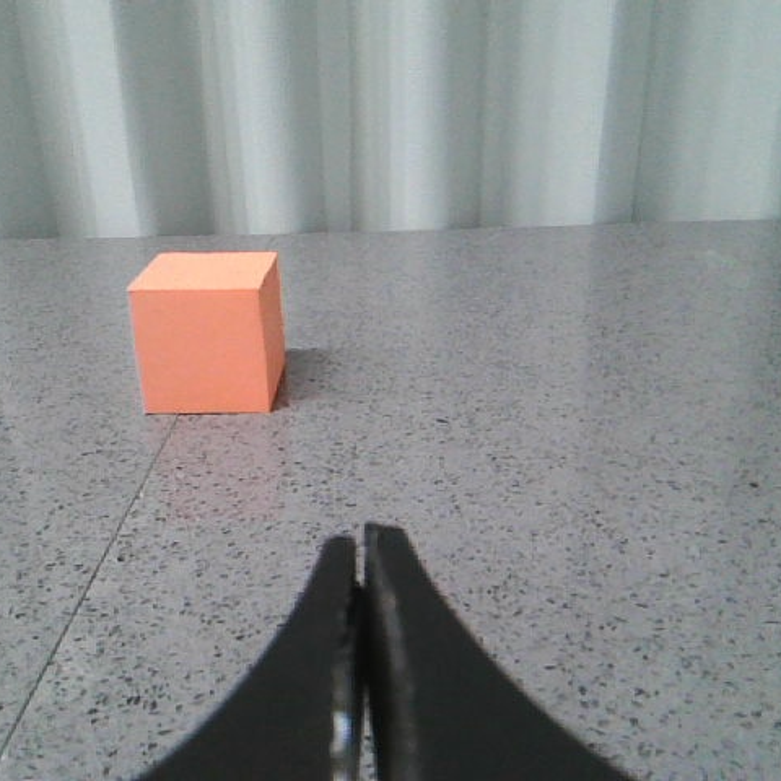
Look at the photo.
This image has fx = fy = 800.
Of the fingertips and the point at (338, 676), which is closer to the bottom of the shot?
The point at (338, 676) is closer to the bottom edge than the fingertips.
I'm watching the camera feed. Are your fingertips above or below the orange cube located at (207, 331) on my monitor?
In the photo, the fingertips are below the orange cube located at (207, 331).
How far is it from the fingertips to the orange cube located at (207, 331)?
263 millimeters away.
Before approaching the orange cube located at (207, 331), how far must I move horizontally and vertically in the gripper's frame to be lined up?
It's 70 millimeters left and 40 millimeters down.
